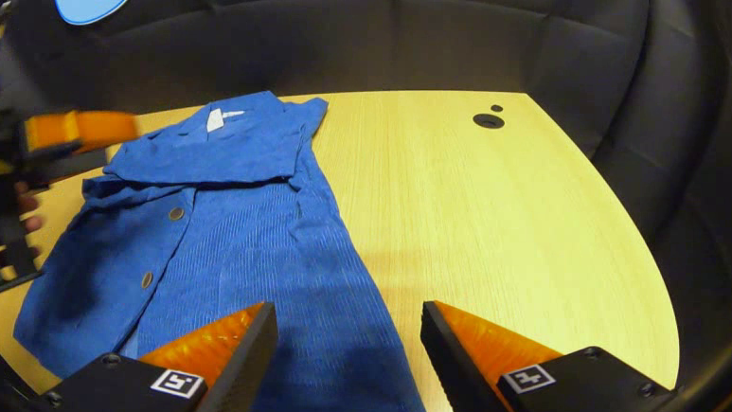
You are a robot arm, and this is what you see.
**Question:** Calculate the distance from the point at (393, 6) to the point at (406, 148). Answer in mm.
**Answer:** 306 millimetres

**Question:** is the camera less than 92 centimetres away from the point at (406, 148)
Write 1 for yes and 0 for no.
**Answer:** 1

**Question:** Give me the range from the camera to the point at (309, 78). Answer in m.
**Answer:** 0.567 metres

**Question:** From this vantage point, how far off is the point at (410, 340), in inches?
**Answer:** 8.8 inches

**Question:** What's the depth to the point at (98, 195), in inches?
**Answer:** 12.8 inches

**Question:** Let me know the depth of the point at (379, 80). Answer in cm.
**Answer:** 57.5 centimetres

